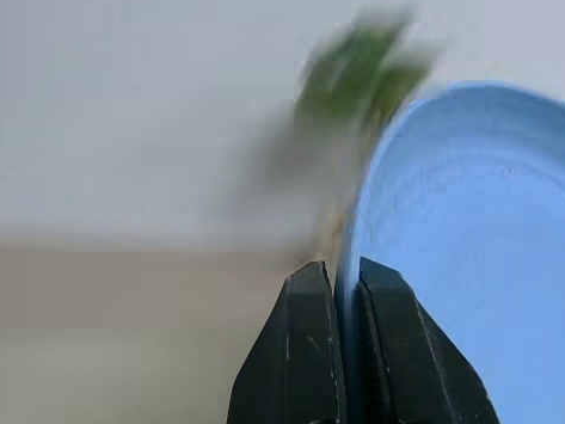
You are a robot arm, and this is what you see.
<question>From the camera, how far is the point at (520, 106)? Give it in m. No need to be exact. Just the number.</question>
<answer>0.17</answer>
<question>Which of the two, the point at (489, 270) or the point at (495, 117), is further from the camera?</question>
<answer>point at (495, 117)</answer>
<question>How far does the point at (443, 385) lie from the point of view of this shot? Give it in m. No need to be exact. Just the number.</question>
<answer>0.06</answer>
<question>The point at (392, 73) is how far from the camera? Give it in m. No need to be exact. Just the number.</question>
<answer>0.47</answer>
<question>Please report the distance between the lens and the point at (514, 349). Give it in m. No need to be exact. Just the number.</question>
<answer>0.13</answer>
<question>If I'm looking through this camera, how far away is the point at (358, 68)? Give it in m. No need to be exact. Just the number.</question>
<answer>0.44</answer>
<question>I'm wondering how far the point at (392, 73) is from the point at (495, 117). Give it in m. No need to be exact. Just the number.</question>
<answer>0.33</answer>
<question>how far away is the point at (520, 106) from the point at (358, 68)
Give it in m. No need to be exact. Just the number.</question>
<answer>0.29</answer>
